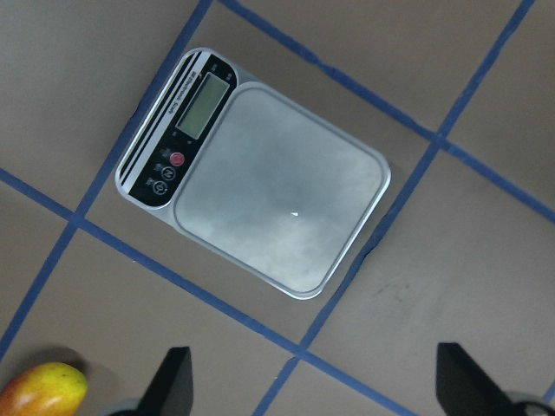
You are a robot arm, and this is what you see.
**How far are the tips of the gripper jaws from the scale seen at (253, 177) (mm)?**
192 mm.

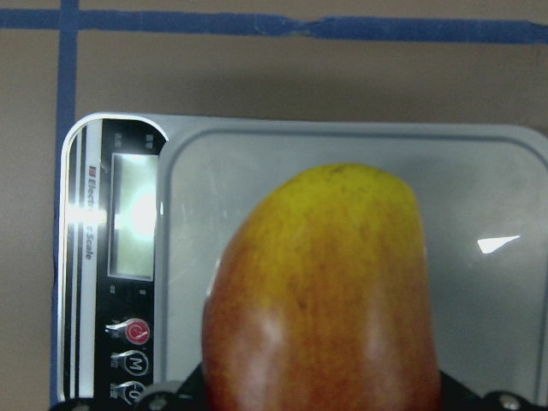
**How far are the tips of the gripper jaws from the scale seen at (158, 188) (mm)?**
89 mm.

